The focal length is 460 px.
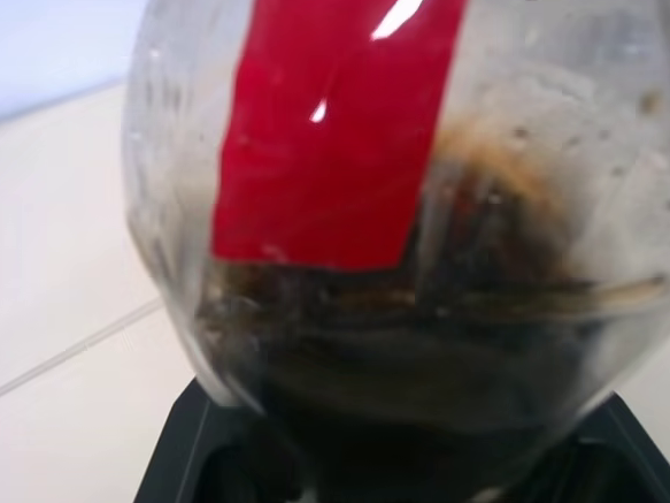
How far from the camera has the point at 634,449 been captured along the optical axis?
61mm

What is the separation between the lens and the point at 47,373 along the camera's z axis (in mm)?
175

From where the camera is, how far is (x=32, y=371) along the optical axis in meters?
0.18

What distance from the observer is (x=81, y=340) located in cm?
18.7

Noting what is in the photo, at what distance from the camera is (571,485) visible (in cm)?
6.6

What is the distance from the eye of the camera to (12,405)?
0.546 ft

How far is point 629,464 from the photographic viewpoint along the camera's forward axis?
60 millimetres

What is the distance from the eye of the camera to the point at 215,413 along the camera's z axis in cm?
6.9

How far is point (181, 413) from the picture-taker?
0.07 metres

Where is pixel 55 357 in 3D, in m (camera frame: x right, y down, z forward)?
(-0.113, 0.043, 0.182)
